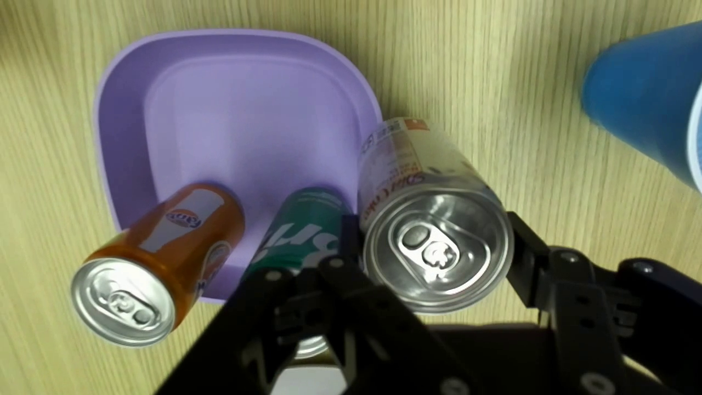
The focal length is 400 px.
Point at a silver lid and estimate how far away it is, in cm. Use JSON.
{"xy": [123, 302], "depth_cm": 20.0}
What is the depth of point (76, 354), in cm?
35.6
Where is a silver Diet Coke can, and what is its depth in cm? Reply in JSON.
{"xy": [435, 223], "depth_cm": 14.5}
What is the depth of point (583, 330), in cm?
8.3
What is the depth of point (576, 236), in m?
0.287
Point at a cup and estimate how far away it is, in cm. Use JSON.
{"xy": [642, 96], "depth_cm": 18.0}
